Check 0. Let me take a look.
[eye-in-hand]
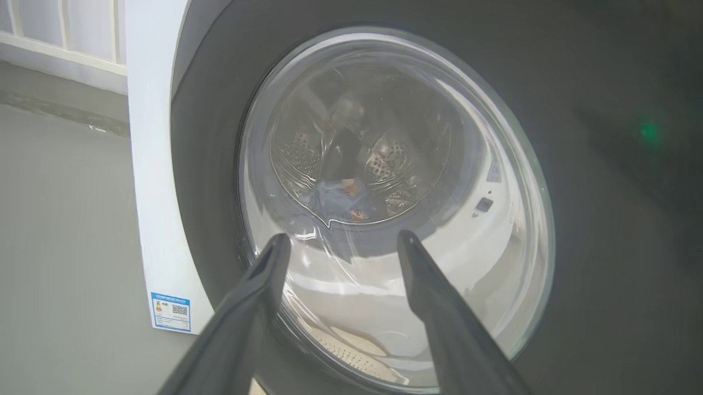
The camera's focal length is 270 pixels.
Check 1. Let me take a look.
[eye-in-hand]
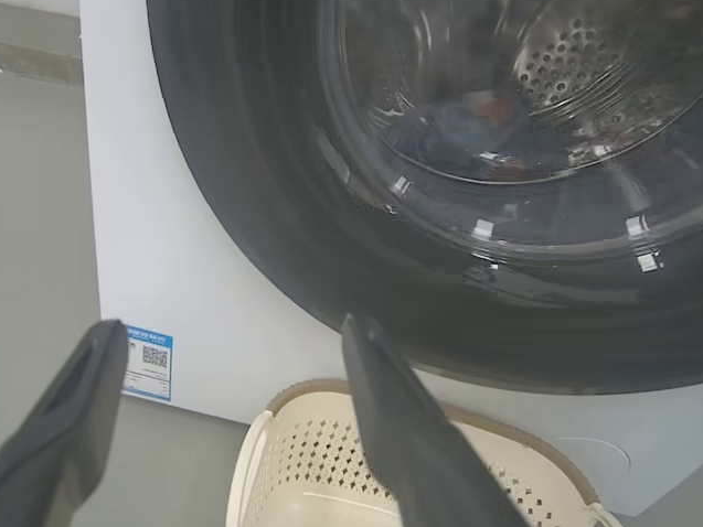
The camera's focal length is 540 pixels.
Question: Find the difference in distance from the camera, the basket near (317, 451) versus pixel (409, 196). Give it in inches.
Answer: 5.4

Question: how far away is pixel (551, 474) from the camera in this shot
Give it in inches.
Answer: 19.9

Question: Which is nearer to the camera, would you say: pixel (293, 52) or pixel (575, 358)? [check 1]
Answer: pixel (293, 52)

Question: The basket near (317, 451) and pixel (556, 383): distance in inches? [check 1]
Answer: 9.0

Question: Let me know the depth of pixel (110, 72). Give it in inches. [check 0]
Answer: 38.3

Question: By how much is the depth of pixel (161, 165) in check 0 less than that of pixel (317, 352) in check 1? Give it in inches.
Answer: 6.2

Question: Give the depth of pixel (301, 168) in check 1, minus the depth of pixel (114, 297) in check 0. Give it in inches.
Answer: -7.4

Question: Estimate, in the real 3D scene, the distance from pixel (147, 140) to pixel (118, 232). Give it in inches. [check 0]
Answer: 20.5

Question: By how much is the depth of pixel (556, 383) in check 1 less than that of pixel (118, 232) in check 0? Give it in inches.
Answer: 9.7

